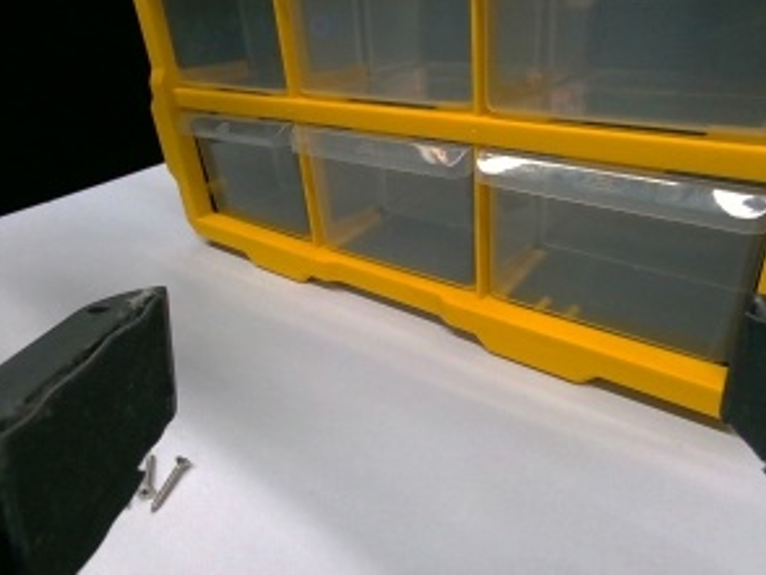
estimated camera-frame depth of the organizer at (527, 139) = 23.5 centimeters.
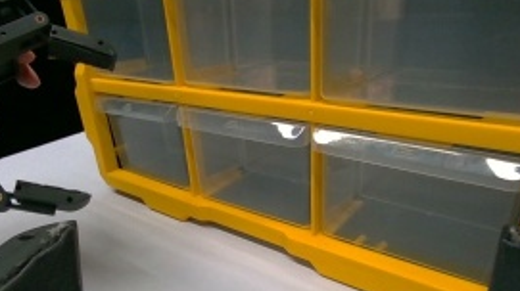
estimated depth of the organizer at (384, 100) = 22.5 centimeters.
